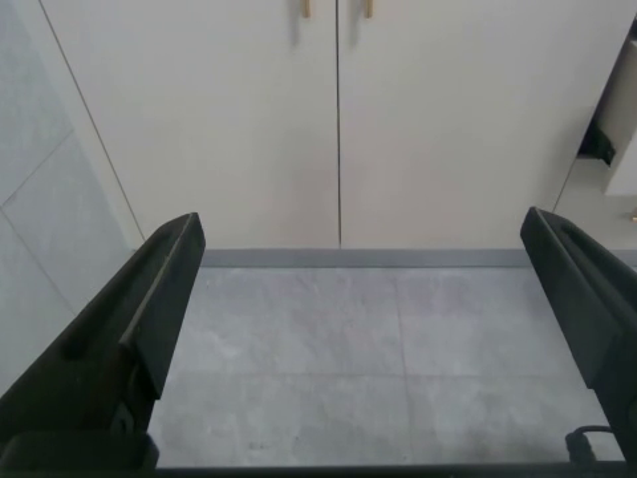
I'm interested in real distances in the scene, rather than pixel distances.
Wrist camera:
### Length of the straight line joining the point at (414, 303) and the point at (240, 343)?
~379 millimetres

### Length of the straight line joining the point at (496, 142) and the point at (503, 286)?
~385 millimetres

### Length of the straight line joining the point at (12, 43) and the point at (140, 109)?
~174 millimetres

### how far away is the point at (82, 133) from the camera in this shot
~723 millimetres

### Tell me the distance from the viewpoint to the point at (140, 109).
~690 millimetres

